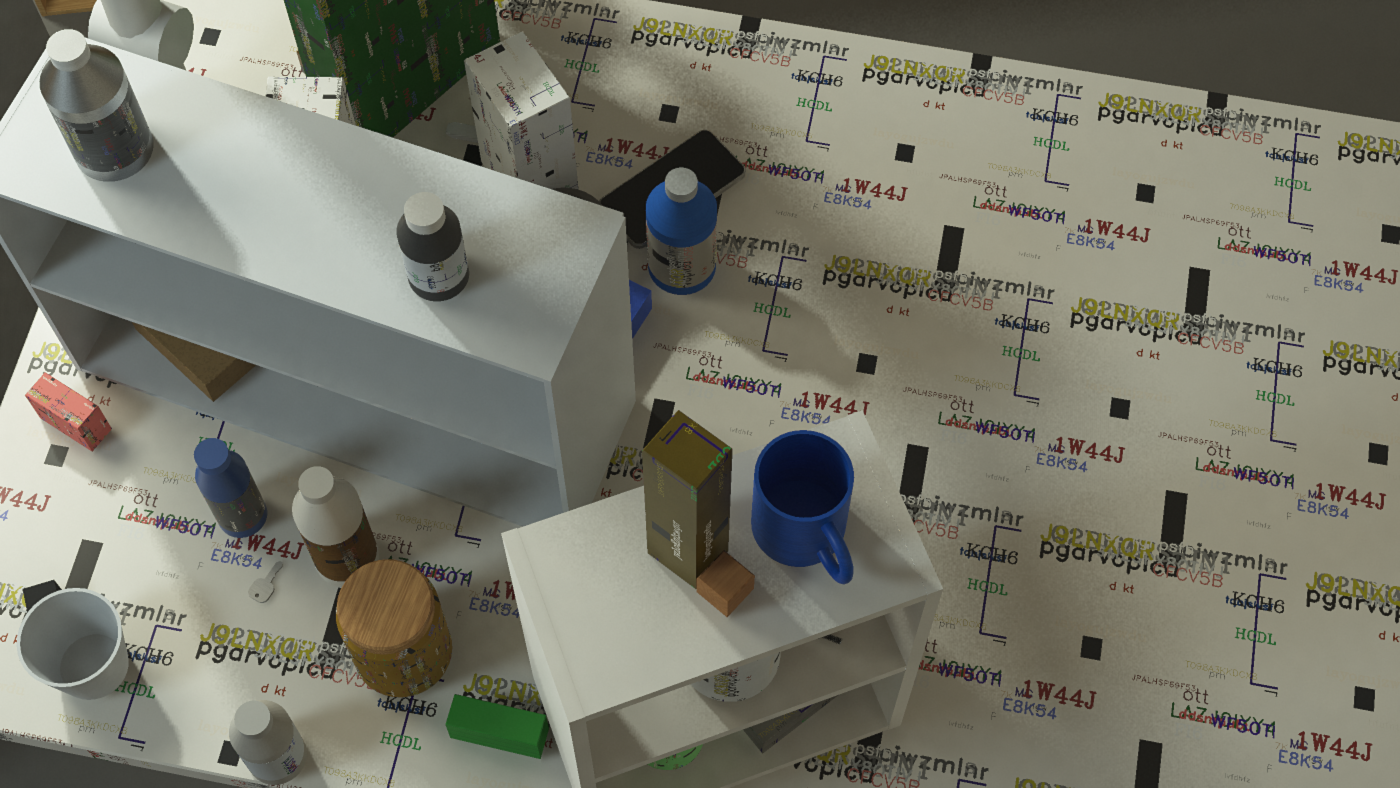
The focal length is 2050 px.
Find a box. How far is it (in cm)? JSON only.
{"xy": [68, 411], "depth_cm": 190.7}
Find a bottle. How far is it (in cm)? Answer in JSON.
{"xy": [229, 489], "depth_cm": 181.8}
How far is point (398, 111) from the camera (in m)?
2.076
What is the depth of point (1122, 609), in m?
1.880
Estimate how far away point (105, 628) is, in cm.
184.8
